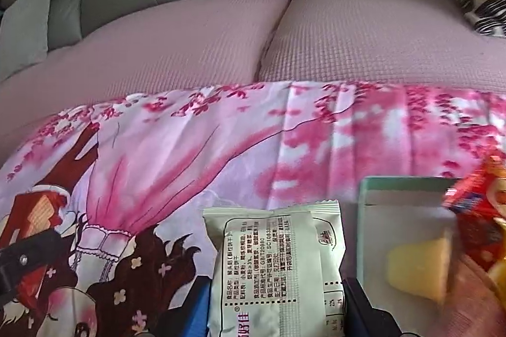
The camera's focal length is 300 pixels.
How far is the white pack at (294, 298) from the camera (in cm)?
11.0
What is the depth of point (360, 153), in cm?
24.5
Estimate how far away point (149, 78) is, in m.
0.421
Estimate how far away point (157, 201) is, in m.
0.252
